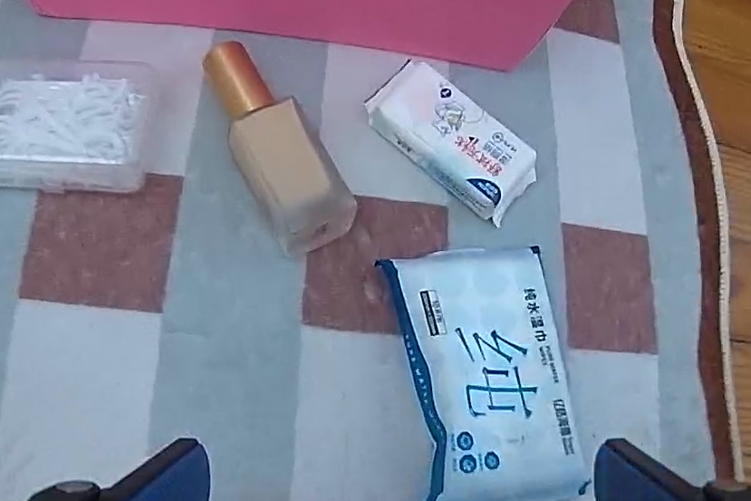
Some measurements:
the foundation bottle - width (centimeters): 3.9
